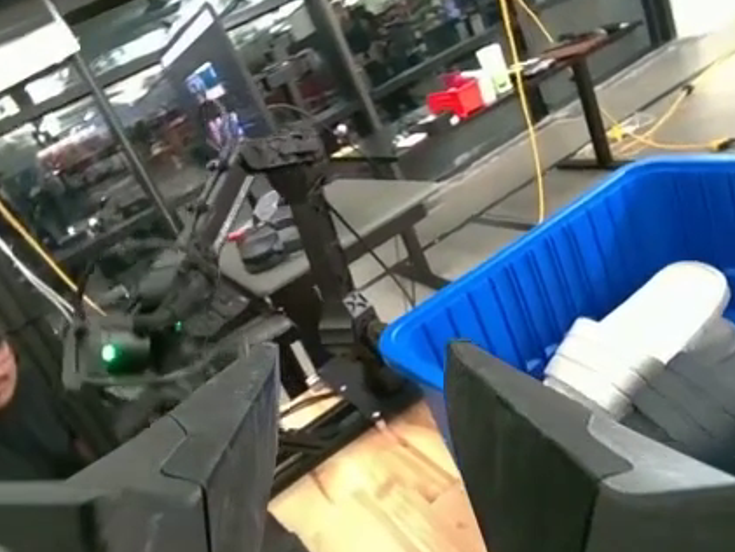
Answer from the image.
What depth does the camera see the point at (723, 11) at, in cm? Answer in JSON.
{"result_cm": 476}
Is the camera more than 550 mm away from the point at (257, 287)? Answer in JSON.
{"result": true}
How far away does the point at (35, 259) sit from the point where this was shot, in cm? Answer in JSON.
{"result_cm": 330}
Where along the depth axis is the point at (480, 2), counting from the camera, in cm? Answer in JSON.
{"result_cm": 436}
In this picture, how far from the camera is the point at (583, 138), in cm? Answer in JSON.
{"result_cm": 394}
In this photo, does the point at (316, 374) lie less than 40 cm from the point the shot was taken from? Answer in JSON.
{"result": false}
